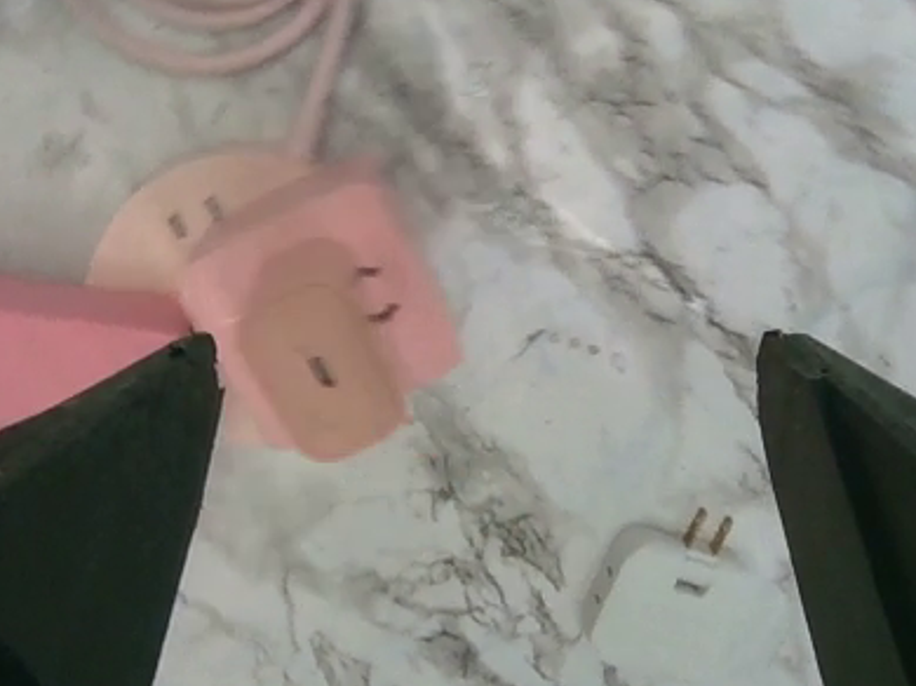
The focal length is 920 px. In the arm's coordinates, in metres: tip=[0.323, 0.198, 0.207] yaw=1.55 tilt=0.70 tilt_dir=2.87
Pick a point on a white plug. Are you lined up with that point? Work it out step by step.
White plug: pixel (670, 602)
Spot straight below the gripper: (414, 190)
Gap right in the image ~ 0.101 m
Gap up in the image ~ -0.183 m
Image right, in the arm's axes = (cos(yaw), sin(yaw)) = (cos(1.55), sin(1.55)) = (0.021, 1.000)
Image up, in the arm's axes = (-sin(yaw), cos(yaw)) = (-1.000, 0.021)
Move = gap right * image right + gap up * image up = 0.101 * (0.021, 1.000) + (-0.183) * (-1.000, 0.021) = (0.185, 0.097) m
New position = tip + move = (0.323, 0.198) + (0.185, 0.097) = (0.508, 0.295) m
Distance to move = sqrt(0.185**2 + 0.097**2) = 0.209 m
Lined up (within 0.02 m)? 0.209 >= 0.02, so no
